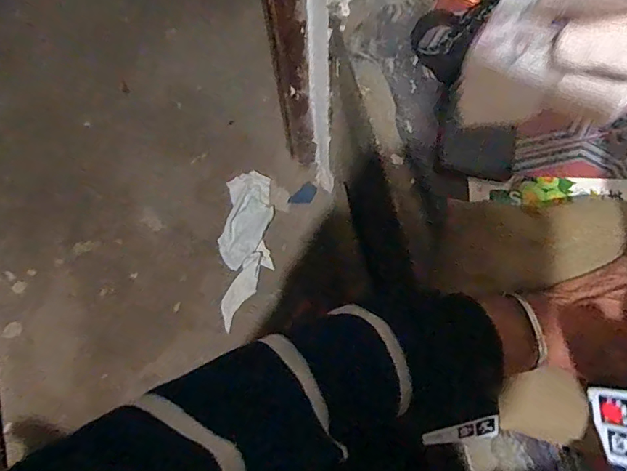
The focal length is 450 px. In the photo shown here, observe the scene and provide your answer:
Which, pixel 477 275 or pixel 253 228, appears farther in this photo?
pixel 253 228

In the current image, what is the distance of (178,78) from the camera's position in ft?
3.923

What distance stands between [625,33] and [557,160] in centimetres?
22.0

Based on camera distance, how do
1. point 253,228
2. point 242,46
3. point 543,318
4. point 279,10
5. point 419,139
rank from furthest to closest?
1. point 242,46
2. point 253,228
3. point 279,10
4. point 419,139
5. point 543,318

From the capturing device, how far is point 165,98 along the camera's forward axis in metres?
1.179

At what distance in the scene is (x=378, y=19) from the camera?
505 millimetres

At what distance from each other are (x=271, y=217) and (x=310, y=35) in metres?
0.499

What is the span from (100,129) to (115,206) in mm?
227

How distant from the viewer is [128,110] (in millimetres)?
1176

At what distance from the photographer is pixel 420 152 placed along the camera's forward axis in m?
0.458

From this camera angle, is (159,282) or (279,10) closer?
(279,10)

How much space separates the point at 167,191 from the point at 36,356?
0.473 metres

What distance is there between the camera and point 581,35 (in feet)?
0.867

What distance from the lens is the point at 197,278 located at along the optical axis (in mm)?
1044

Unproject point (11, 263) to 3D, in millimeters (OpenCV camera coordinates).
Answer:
(-715, 66, 1059)

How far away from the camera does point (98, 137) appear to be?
1.159 metres

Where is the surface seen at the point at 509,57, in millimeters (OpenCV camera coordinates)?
(142, -129, 324)

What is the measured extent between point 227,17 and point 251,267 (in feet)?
2.339

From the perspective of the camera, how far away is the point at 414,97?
1.550 ft

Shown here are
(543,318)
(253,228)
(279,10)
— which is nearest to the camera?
(543,318)

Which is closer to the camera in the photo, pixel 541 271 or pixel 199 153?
pixel 541 271

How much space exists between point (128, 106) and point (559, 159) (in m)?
1.063

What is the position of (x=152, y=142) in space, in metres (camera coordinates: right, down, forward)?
(-0.415, -0.239, 1.150)
